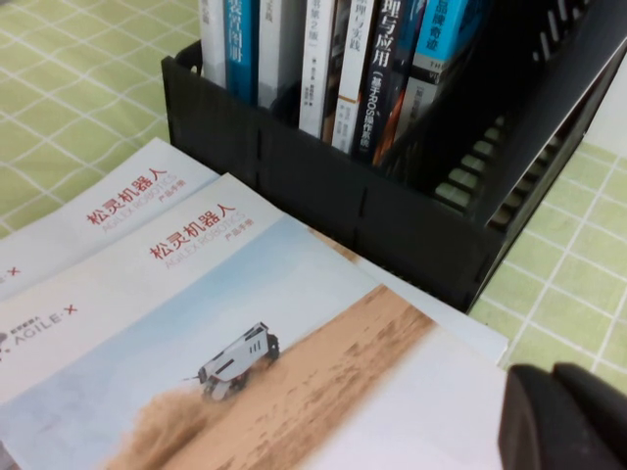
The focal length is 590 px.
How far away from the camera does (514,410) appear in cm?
10.7

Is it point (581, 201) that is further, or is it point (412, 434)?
point (581, 201)

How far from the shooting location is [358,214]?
357 millimetres

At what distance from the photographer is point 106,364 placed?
317 mm

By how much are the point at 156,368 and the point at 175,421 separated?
0.03 metres

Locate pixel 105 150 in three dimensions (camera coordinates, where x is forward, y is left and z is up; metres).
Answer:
(0.480, 0.161, 0.074)

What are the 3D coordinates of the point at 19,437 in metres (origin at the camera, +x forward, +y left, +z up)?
(0.290, 0.139, -0.095)

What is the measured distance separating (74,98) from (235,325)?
300mm

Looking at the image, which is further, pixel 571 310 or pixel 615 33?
pixel 571 310

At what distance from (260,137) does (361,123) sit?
0.06m

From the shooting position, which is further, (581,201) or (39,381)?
(581,201)

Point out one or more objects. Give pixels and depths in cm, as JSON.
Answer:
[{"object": "top flat book", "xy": [245, 352], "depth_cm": 32.4}]

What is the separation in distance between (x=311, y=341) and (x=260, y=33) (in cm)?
19.6

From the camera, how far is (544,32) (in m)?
0.49

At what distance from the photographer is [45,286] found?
1.151 feet

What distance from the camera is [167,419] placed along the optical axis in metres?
0.30

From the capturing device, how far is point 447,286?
351mm

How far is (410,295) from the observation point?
1.158 feet
